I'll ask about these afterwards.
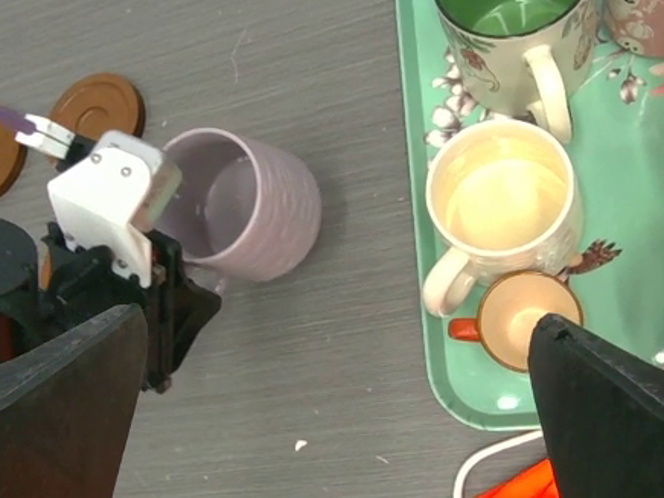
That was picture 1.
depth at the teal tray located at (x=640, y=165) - 46.1cm
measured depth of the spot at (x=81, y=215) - 33.7cm
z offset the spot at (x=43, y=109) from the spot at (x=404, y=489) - 21.5cm
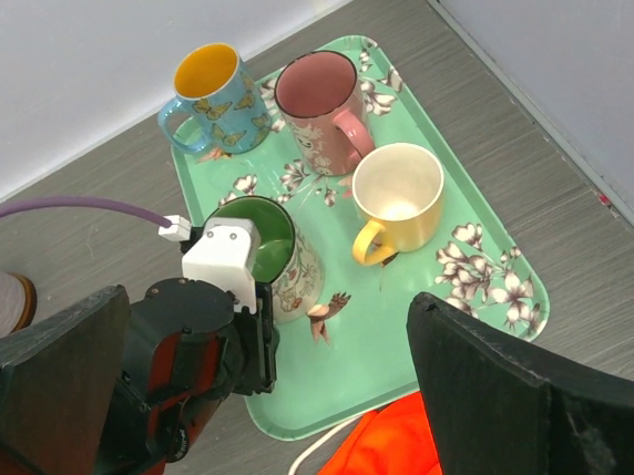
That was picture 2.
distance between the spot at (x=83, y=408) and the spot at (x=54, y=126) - 69.7cm
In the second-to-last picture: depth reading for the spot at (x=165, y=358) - 40.0cm
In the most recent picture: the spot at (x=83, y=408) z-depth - 11.0cm
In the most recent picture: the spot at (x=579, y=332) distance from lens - 45.3cm
